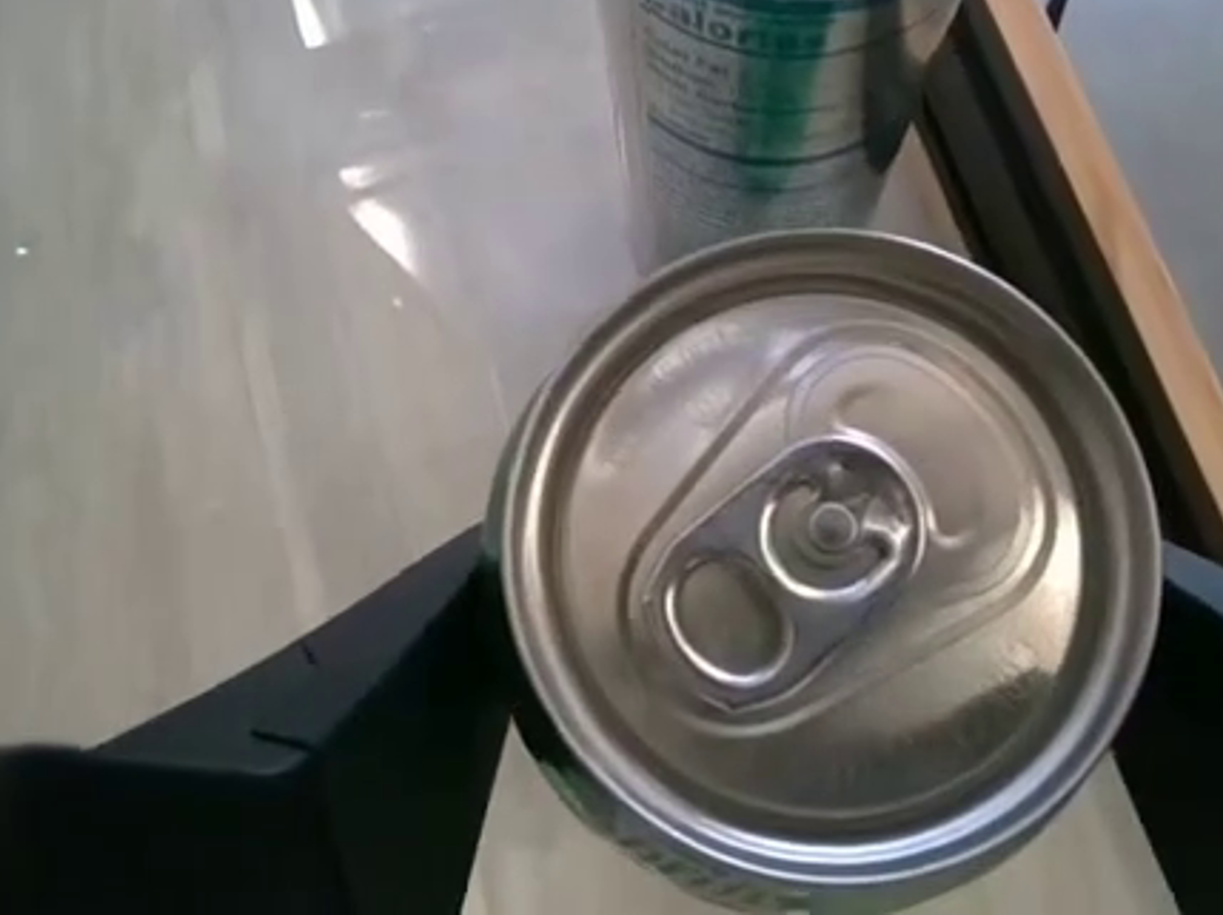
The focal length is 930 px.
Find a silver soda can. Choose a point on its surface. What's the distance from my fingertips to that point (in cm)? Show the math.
Where the fingertips would meet: at (801, 562), depth: about 10.9 cm
Silver soda can: at (825, 525), depth: about 7.9 cm
Ahead = object depth - fingertip depth = 7.9 - 10.9 = -3.0 cm
Right of the fingertips: about -0.1 cm
Down from the fingertips: about -0.8 cm
Straight-line distance = sqrt(ahead^2 + right^2 + down^2) = sqrt((-3.0)^2 + (-0.1)^2 + (-0.8)^2) = 3.1 cm
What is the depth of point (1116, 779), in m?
0.192
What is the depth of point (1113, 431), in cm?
8.2
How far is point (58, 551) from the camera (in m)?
0.195
